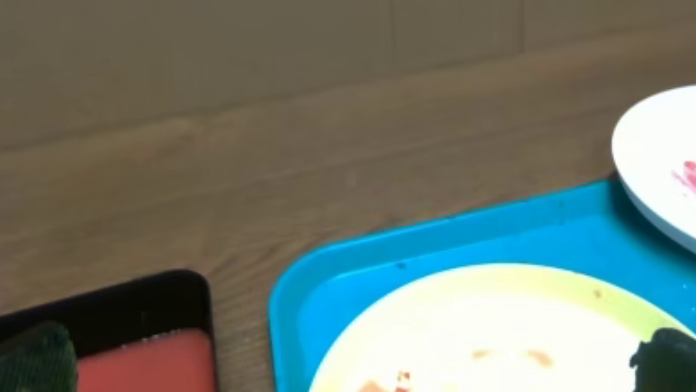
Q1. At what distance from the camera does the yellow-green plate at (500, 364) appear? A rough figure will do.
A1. 295 mm

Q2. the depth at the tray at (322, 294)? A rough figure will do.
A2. 356 mm

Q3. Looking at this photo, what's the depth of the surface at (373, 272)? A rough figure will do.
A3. 368 mm

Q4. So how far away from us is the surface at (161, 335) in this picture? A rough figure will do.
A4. 345 mm

